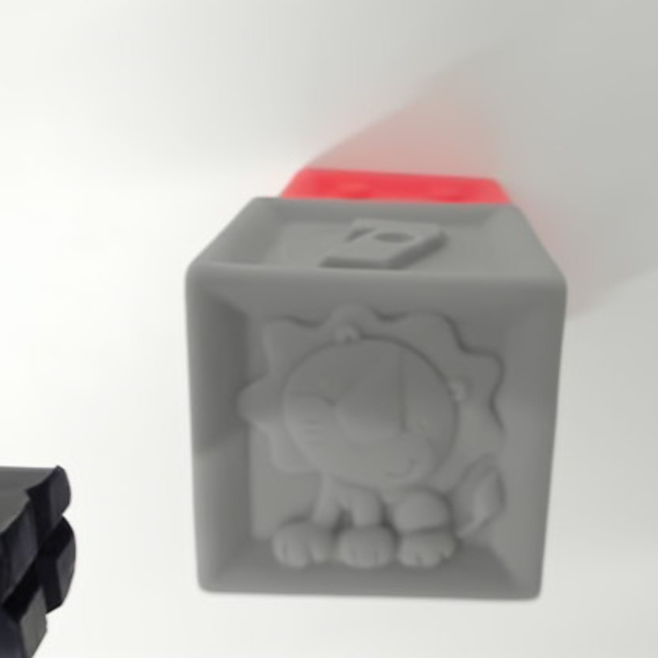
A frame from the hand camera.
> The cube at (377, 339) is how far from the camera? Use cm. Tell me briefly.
11.7 cm.
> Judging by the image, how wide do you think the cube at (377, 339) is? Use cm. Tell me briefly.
I'd estimate 5.4 cm.
